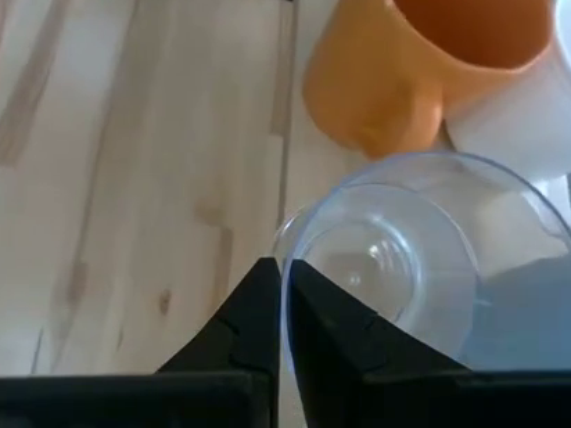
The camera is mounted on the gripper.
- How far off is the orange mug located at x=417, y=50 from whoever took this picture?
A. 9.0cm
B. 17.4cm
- B
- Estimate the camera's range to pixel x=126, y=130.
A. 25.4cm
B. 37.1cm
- B
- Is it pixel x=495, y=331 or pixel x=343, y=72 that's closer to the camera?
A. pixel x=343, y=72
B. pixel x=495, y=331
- B
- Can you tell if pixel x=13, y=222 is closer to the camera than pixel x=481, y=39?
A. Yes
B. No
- B
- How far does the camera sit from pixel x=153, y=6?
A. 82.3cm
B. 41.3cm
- B
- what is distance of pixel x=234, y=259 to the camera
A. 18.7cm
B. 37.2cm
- B
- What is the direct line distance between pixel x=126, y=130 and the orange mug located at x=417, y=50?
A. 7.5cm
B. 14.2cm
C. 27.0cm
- C
